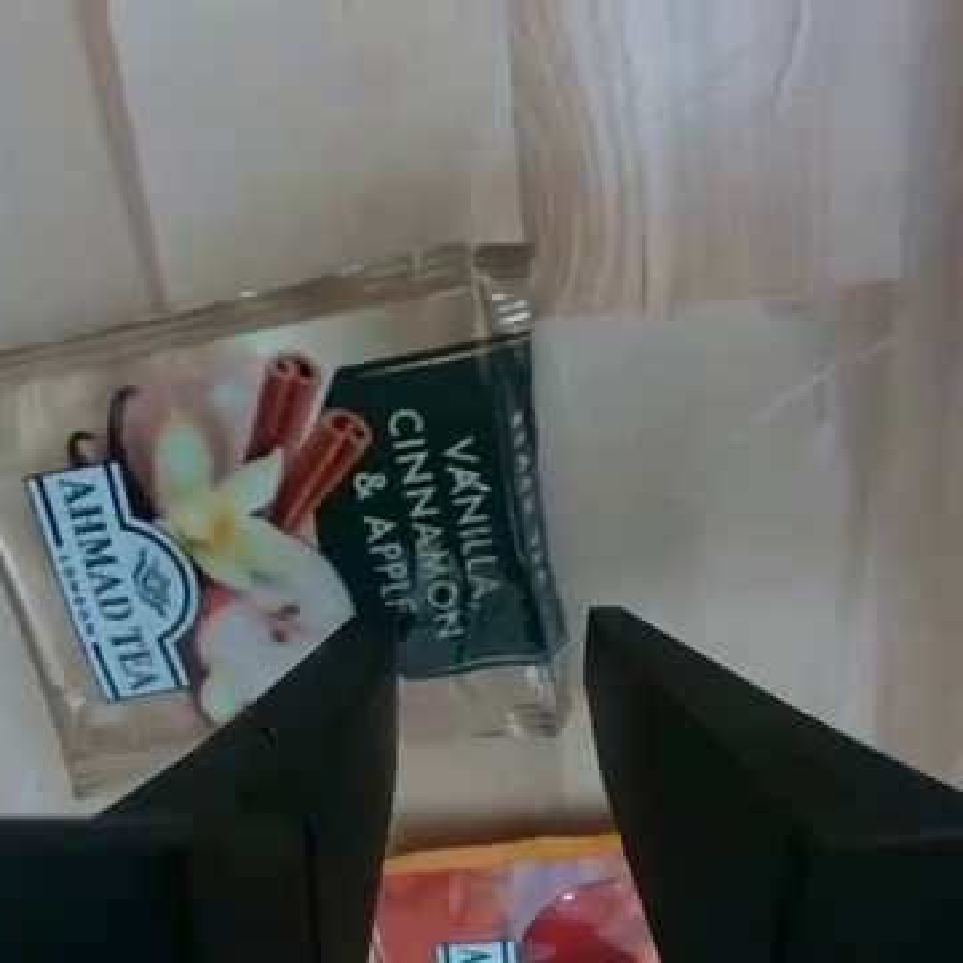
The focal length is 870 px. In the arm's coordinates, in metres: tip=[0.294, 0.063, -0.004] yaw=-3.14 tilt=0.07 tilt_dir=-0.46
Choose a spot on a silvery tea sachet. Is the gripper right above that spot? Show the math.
Silvery tea sachet: pixel (260, 547)
Where the gripper would land: (493, 615)
Gap right in the image ~ -0.030 m
Gap up in the image ~ 0.010 m
Image right, in the arm's axes = (cos(yaw), sin(yaw)) = (cos(-3.14), sin(-3.14)) = (-1.000, -0.002)
Image up, in the arm's axes = (-sin(yaw), cos(yaw)) = (0.002, -1.000)
Move = gap right * image right + gap up * image up = -0.030 * (-1.000, -0.002) + 0.010 * (0.002, -1.000) = (0.030, -0.010) m
Target = tip + move = (0.294, 0.063) + (0.030, -0.010) = (0.324, 0.053) m
Distance to move = sqrt(0.030**2 + (-0.010)**2) = 0.032 m
Lined up (within 0.02 m)? 0.032 >= 0.02, so no
